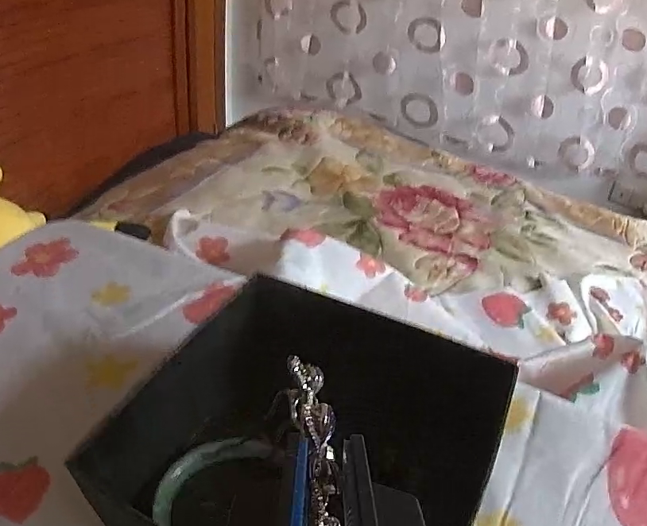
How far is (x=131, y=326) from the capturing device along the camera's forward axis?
278 mm

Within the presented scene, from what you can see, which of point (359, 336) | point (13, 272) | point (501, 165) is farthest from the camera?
point (501, 165)

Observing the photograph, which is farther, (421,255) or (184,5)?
(184,5)

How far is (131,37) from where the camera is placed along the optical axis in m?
0.97

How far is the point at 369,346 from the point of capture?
21.1 cm

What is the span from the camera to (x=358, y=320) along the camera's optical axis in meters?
0.21

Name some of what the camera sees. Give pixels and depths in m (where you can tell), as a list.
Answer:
- green bangle [189, 469]
- sparkly silver chain [316, 414]
- open box [408, 382]: 0.206 m

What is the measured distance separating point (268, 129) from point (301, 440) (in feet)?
3.92

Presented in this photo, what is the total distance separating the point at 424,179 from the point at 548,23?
0.99m

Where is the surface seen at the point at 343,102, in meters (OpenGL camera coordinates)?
(0.085, 0.694, -2.028)

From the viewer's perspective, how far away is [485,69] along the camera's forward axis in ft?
5.63

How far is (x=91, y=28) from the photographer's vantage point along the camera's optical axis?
0.86 m

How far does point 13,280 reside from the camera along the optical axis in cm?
31.4

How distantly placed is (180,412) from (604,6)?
189.1 centimetres

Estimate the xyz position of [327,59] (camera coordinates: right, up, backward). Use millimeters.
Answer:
(14, 867, -1959)

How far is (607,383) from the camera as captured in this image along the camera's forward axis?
0.47 metres

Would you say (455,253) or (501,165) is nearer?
(455,253)

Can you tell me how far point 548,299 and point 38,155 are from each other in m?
0.98
